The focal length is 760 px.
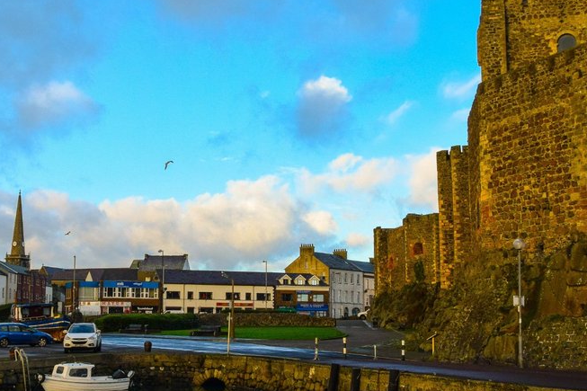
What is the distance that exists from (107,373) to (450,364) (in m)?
17.0

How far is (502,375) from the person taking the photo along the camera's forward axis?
827 inches

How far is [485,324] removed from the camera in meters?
25.2

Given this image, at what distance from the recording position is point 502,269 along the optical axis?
84.4ft

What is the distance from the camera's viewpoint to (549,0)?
3217 cm

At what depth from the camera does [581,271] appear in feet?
74.0

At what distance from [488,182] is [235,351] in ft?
50.1

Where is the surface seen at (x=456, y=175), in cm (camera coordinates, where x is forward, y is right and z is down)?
(3639, 761, -90)

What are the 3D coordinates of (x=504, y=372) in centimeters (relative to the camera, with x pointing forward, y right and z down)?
(2168, 593, 501)

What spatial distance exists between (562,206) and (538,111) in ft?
11.1

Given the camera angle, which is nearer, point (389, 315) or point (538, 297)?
point (538, 297)

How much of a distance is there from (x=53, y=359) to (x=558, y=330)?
22.6 m

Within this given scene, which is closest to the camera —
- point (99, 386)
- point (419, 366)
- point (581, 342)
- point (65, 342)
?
point (581, 342)

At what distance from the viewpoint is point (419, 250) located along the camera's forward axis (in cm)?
5473

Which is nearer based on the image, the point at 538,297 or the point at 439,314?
the point at 538,297

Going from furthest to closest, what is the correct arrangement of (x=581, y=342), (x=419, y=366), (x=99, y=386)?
(x=99, y=386) → (x=419, y=366) → (x=581, y=342)

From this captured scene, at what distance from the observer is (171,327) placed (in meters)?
58.7

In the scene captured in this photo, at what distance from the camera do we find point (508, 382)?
19.1 meters

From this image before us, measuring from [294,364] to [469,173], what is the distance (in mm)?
11620

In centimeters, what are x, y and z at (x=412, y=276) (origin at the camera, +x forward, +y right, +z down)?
(5542, 853, 589)

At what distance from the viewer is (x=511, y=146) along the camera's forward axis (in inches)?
1056

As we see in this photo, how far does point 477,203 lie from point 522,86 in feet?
16.7

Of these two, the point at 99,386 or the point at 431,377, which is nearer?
the point at 431,377
